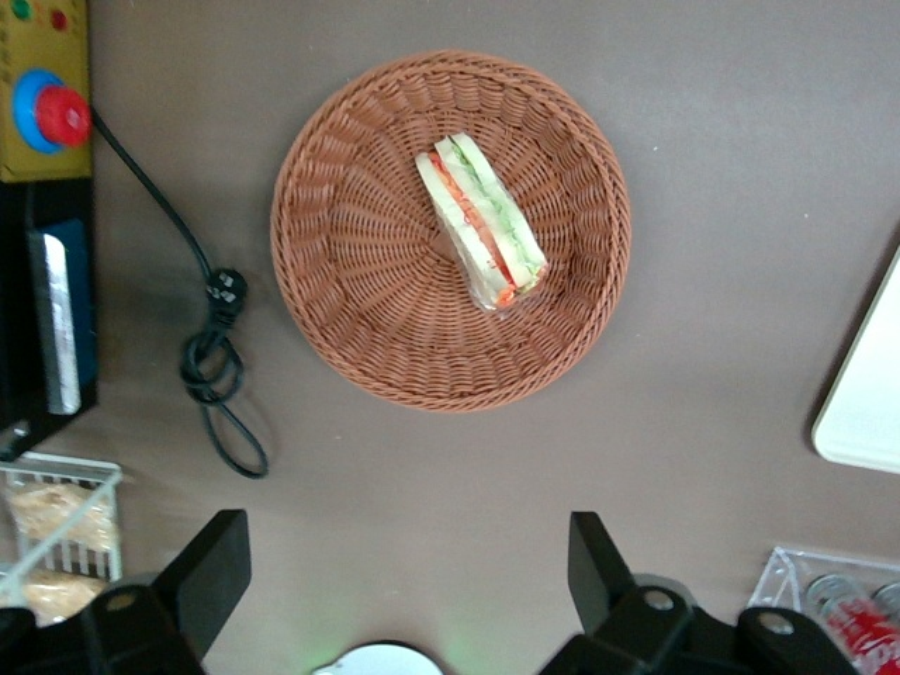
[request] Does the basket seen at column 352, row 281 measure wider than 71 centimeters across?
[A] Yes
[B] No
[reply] B
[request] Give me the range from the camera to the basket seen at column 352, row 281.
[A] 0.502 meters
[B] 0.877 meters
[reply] A
